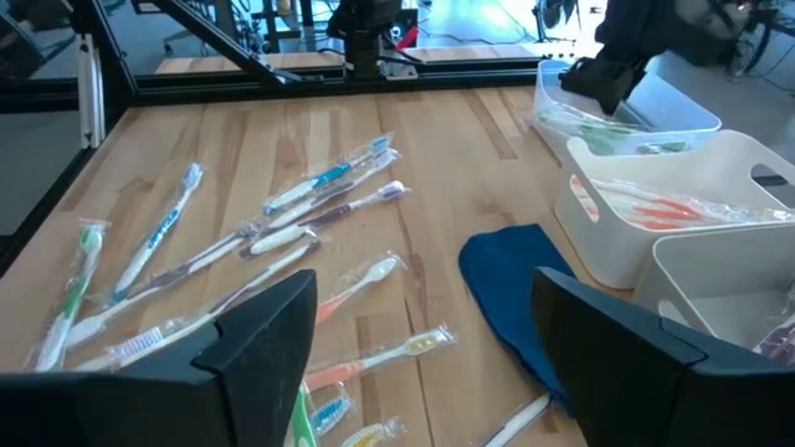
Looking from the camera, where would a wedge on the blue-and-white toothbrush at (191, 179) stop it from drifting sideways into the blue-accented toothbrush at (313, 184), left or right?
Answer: right
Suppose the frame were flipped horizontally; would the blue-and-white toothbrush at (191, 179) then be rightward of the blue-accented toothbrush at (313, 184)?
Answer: yes
